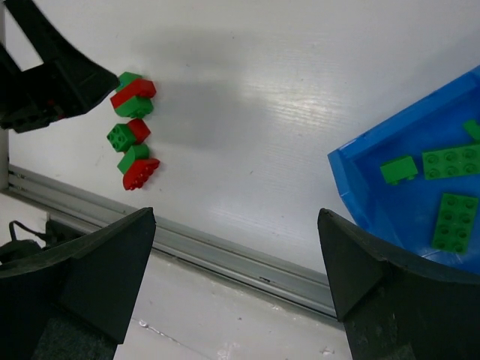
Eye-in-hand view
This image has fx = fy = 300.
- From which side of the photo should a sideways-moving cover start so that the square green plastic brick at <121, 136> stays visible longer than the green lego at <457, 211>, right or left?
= right
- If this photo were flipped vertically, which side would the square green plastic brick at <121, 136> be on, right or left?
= left
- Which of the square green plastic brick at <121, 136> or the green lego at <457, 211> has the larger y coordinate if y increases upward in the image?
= the square green plastic brick
